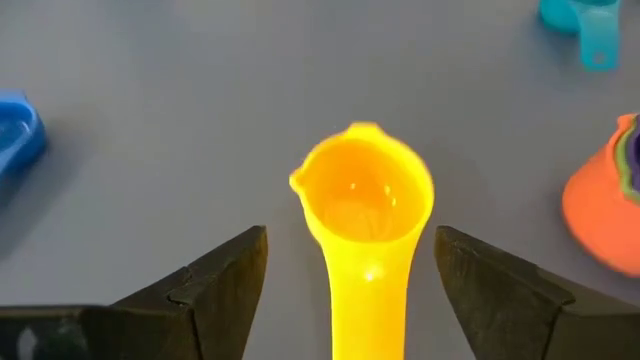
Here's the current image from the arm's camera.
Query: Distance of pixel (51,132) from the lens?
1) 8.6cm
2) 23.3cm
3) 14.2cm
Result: 2)
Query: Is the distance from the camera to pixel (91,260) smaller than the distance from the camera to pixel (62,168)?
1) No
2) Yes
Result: 2)
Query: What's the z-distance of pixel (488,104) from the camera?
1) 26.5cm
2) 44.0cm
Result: 1)
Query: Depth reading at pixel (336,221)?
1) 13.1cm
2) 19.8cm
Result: 2)
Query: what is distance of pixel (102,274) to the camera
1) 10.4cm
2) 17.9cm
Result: 2)
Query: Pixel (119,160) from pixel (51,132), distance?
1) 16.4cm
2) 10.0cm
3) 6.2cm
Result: 3)
